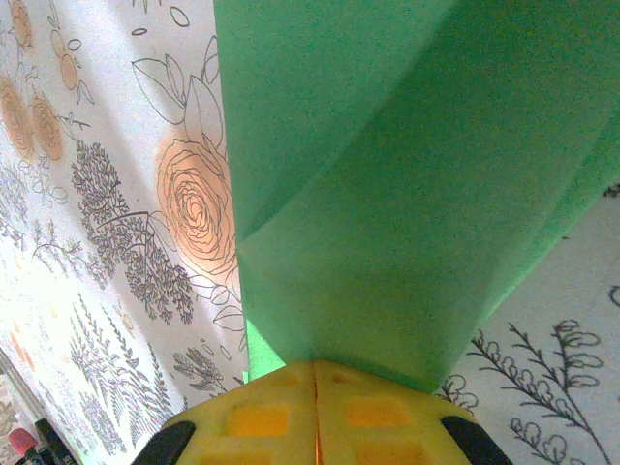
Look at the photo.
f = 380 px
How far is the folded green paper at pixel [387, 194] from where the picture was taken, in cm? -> 6.3 cm
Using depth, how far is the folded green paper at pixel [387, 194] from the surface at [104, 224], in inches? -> 5.2 in
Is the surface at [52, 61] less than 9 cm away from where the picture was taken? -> No
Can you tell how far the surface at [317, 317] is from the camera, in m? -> 0.082 m
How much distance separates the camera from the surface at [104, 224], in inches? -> 6.0 in
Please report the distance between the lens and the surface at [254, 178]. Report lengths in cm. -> 8.4 cm
